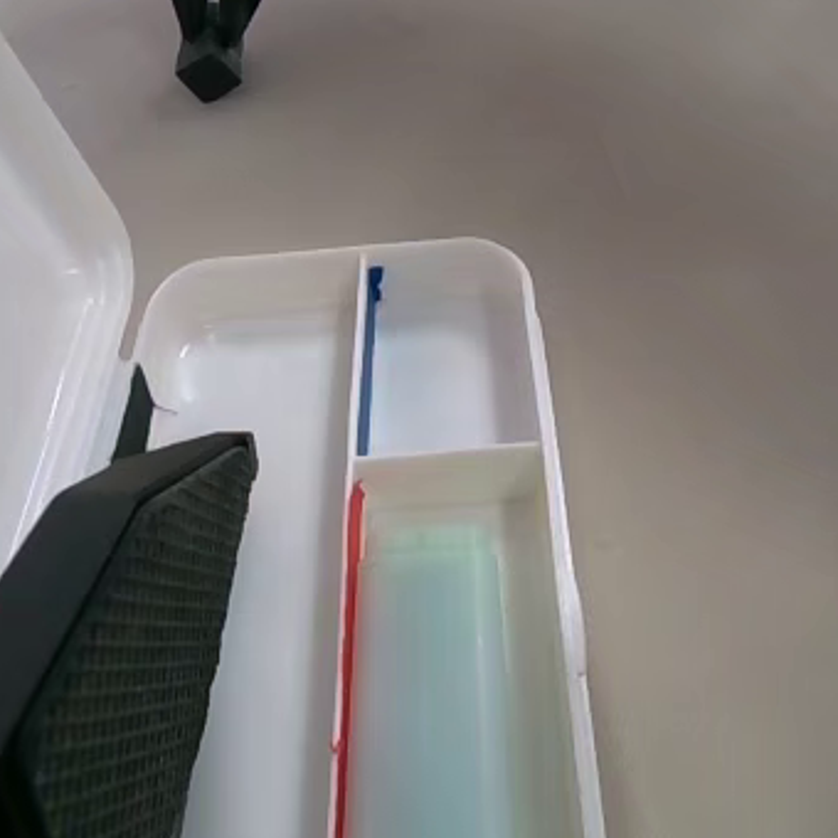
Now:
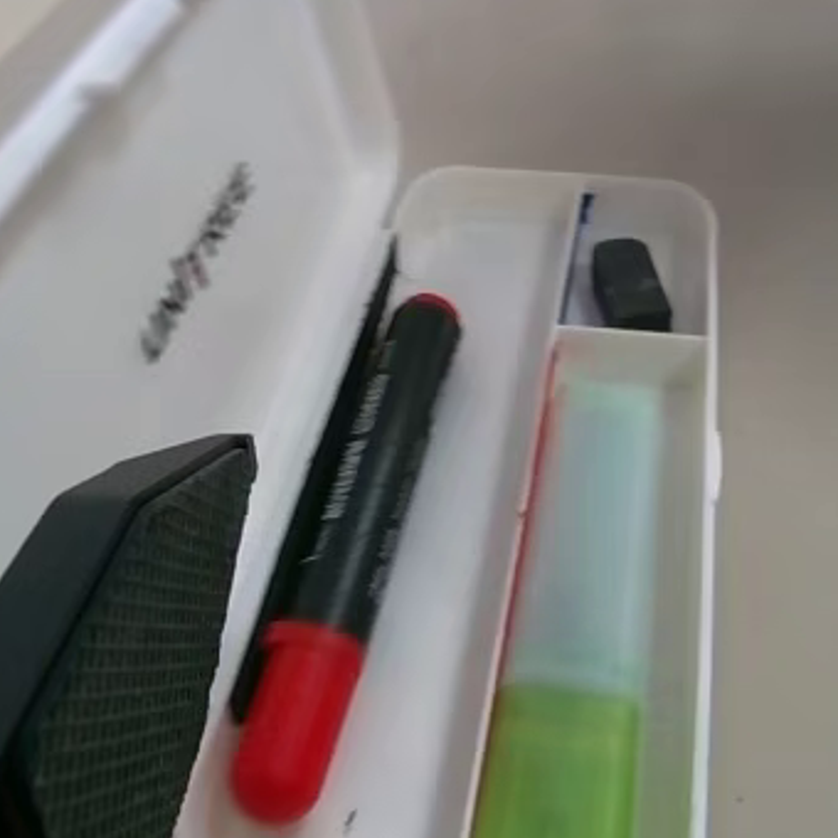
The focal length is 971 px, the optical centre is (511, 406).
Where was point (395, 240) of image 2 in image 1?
[139, 371]
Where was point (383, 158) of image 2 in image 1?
[112, 265]
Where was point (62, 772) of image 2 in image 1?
on the gripper
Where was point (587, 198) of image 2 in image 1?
[375, 272]
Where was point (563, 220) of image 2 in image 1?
[350, 305]
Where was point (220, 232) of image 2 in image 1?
out of view
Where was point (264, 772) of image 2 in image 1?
out of view
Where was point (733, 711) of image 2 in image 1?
out of view
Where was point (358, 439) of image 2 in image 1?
hidden
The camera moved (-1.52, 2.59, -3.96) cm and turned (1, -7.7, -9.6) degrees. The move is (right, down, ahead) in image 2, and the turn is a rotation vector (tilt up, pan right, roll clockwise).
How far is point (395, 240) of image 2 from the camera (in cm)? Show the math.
Same point in image 1: (139, 371)
Lens distortion: small
With the camera's turn undone = (139, 371) rotated by (-1, 7.7, 9.6) degrees = (291, 341)
Parallax in x = 291 − 395 = -104 px
Pixels from centre = 291 − 511 = -220 px
Depth = (focal length × move right − pixels from centre × move ahead) / parallax = (971 × (-1.52) − (-220) × (-3.96)) / (-104) = (-1475.92 − 871.2) / (-104) = -2347.12 / (-104) = 22.6 cm
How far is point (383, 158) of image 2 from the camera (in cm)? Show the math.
Same point in image 1: (112, 265)
Lens distortion: small
With the camera's turn undone = (112, 265) rotated by (-1, 7.7, 9.6) degrees = (284, 237)
Parallax in x = 284 − 383 = -99 px
Pixels from centre = 284 − 511 = -227 px
Depth = (focal length × move right − pixels from centre × move ahead) / parallax = (971 × (-1.52) − (-227) × (-3.96)) / (-99) = (-1475.92 − 898.92) / (-99) = -2374.84 / (-99) = 24.0 cm
